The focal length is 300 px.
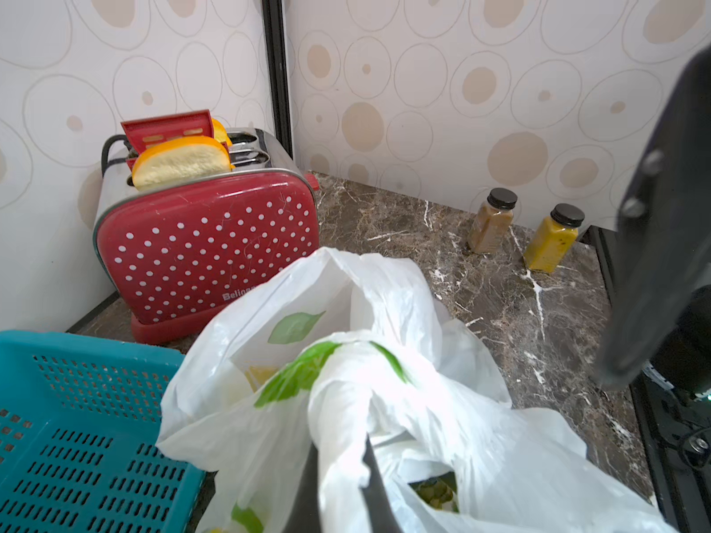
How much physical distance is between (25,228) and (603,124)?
88.6 centimetres

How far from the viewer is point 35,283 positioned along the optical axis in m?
0.37

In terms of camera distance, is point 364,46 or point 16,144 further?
point 364,46

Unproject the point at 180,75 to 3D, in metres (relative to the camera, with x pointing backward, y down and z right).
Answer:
(-0.485, -0.300, -0.294)

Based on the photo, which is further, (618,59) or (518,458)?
(618,59)

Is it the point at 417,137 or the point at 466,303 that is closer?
the point at 466,303

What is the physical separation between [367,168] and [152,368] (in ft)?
2.05

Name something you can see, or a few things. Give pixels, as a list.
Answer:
- twisted white handle strand [341,415]

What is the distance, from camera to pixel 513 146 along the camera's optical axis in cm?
61.4

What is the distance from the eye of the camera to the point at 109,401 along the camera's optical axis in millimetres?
302

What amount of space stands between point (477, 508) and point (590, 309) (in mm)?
500

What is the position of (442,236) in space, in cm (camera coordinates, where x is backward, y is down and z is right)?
(-59.3, -5.5, 16.8)

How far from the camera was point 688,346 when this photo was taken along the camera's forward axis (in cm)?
37.0

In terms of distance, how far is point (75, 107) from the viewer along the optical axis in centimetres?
36.4

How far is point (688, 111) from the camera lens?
8.5cm

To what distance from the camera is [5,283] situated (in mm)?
345

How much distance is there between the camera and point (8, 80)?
0.991ft

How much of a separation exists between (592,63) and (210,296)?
677 millimetres
